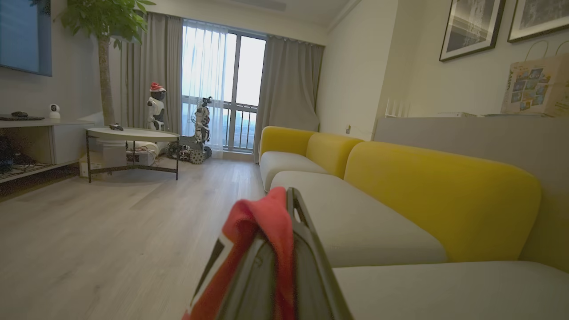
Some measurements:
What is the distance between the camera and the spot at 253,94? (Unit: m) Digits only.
3.889
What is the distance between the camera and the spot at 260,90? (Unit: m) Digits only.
3.768
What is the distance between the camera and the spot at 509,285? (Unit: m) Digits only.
0.584
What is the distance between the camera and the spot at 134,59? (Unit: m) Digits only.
3.233
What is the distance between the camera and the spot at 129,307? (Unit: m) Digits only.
0.784
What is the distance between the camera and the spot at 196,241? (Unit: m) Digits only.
1.264
